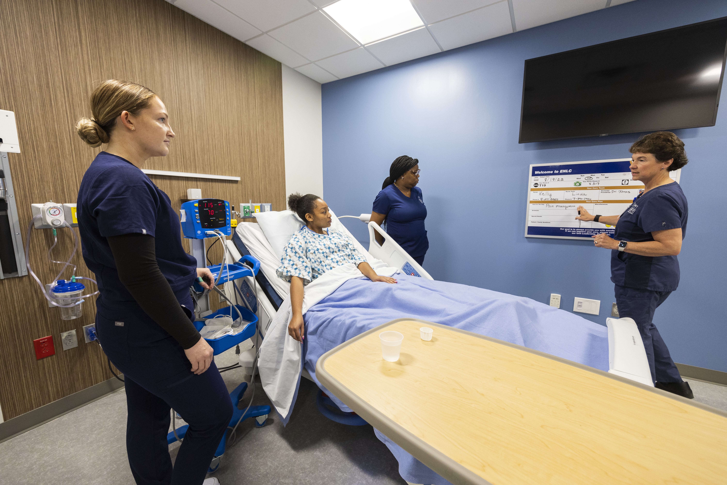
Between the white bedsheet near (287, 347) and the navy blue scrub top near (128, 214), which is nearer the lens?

The navy blue scrub top

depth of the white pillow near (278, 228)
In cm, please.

236.4 centimeters

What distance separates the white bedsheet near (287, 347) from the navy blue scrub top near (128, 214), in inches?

41.0 inches

